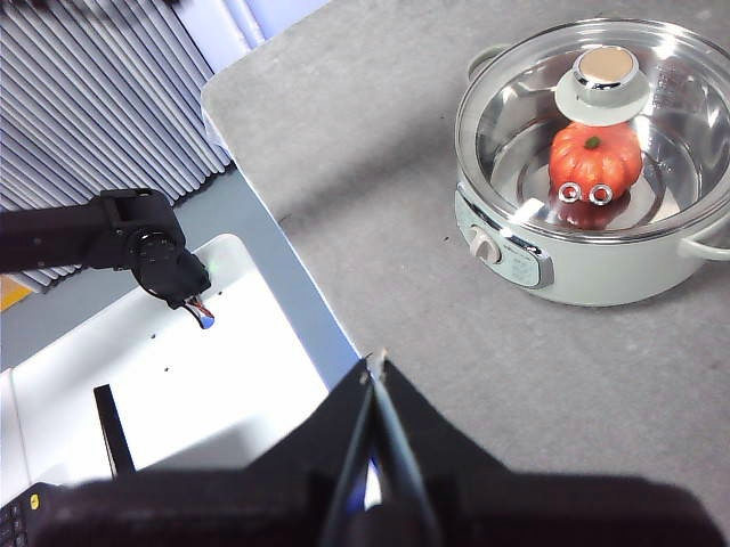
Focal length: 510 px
Between the pumpkin at 594,157 and the spot at 443,269, the nearer to the camera turns out to be the pumpkin at 594,157.
The range from the camera to the spot at 398,275 is 57 centimeters.
The extra depth of the spot at 54,88 over the spot at 246,309 is 74 centimeters.
The distance from the spot at 398,275 to the spot at 283,78 is 39 centimeters.
The estimated depth of the spot at 502,367 from the camera is 49 centimeters.
